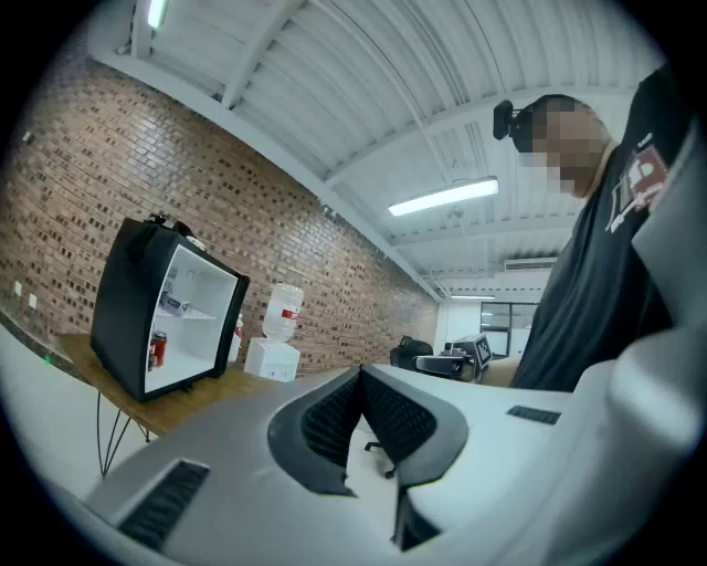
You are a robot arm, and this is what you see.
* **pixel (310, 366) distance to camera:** 1.86 meters
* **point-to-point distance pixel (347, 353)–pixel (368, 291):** 1.01 meters
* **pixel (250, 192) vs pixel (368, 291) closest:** Pixel (250, 192)
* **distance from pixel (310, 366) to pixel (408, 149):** 2.74 meters
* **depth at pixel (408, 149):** 1.51 meters
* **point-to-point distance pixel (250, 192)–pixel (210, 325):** 1.35 meters
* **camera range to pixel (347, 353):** 2.32 meters
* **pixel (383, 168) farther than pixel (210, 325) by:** 1.22 meters
